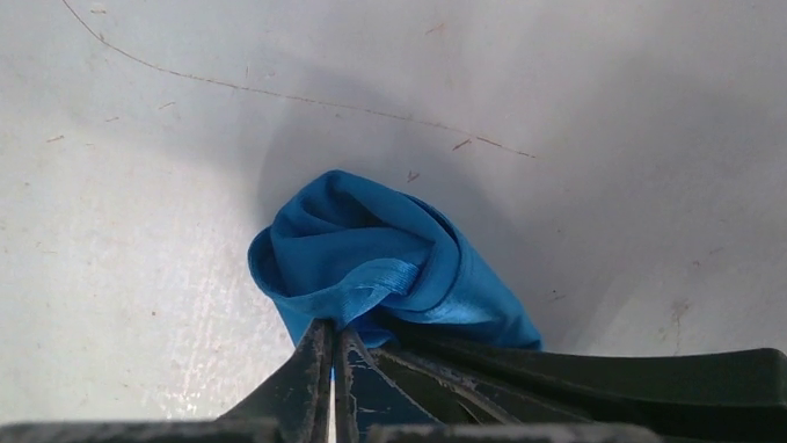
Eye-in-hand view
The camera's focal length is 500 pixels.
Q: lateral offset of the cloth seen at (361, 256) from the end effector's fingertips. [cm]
0.7 centimetres right.
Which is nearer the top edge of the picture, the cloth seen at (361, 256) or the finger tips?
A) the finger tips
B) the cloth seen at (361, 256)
B
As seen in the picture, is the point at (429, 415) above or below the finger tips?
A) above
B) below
B
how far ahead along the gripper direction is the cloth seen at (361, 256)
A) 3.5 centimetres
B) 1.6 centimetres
B
